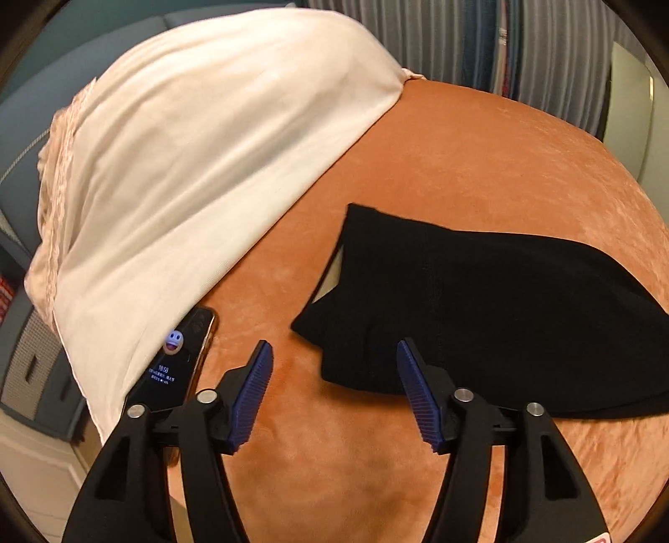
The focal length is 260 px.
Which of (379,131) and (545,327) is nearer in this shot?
(545,327)

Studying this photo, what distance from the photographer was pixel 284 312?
0.257 m

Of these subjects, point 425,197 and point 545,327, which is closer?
point 545,327

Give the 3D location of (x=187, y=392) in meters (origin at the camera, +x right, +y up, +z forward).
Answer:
(-0.137, -0.104, 0.198)

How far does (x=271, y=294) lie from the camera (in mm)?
272

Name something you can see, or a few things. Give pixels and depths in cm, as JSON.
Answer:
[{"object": "black pants", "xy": [494, 317], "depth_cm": 20.3}, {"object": "lit phone", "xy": [175, 368], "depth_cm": 21.2}, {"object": "cream sheet", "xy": [200, 166], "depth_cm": 35.8}, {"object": "orange bedspread", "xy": [480, 158], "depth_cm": 43.8}]

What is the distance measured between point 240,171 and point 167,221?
147 millimetres

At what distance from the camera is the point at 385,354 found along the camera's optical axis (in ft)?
0.622

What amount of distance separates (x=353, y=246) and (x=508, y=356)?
7.21 inches

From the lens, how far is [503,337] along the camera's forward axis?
192mm

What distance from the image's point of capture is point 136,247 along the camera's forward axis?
1.058 ft

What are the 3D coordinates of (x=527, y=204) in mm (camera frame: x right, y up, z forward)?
(331, 131, 342)

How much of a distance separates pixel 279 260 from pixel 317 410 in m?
0.177

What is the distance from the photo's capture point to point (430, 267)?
0.775 feet

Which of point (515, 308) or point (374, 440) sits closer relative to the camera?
point (374, 440)

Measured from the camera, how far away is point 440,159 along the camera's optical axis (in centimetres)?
43.6

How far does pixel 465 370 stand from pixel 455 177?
348 millimetres

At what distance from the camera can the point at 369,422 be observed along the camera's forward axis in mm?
184
